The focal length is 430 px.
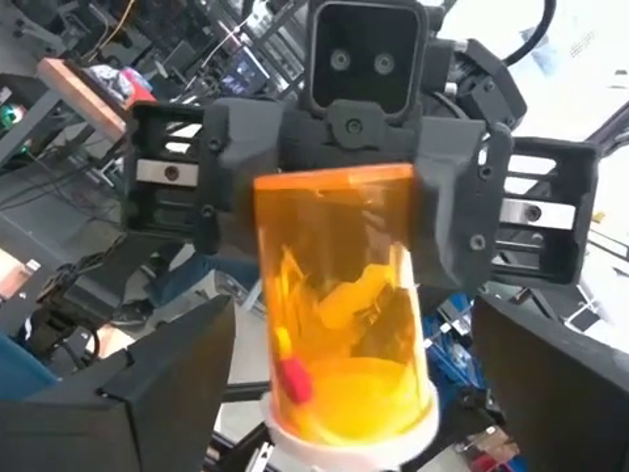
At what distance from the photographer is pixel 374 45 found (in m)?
0.179

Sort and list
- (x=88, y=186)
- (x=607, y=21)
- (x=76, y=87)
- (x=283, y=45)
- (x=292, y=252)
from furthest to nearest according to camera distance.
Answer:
(x=283, y=45) → (x=607, y=21) → (x=88, y=186) → (x=76, y=87) → (x=292, y=252)

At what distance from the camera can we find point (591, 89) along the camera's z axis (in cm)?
295.7

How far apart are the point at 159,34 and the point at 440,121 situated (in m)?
4.144

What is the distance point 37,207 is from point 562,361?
91.57 inches

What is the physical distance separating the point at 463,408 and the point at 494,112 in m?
0.612

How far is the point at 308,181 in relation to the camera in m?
0.095

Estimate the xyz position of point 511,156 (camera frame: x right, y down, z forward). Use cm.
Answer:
(7.2, -2.9, 15.3)

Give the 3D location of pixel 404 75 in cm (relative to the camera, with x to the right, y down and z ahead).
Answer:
(3.9, -6.9, 18.2)

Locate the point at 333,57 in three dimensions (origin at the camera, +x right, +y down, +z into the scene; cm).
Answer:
(0.8, -7.6, 18.1)

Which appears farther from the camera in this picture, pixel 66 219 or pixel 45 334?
pixel 66 219

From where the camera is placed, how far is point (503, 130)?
0.501 feet

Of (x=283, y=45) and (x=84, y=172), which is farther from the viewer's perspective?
(x=283, y=45)

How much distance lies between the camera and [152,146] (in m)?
0.184

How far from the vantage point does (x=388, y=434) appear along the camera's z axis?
95 millimetres

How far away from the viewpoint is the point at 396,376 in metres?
0.098

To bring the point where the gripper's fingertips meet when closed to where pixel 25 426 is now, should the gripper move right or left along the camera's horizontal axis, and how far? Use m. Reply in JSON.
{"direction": "left", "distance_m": 0.039}

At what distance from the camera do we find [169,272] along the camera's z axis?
2.349 meters

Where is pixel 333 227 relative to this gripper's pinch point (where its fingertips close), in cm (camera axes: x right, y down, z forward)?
(-0.8, -2.2, -1.3)

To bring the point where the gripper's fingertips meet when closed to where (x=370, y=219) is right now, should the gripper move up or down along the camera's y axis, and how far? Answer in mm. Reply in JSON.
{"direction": "up", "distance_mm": 24}

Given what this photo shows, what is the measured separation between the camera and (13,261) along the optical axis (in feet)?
2.272

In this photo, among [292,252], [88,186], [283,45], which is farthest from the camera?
[283,45]

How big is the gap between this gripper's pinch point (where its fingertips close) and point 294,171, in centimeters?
8.4

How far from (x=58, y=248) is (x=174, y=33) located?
2.523m

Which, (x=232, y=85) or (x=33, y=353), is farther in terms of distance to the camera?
(x=232, y=85)

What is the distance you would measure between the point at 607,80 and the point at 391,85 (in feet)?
11.567

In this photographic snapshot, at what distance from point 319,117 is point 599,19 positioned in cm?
358.5
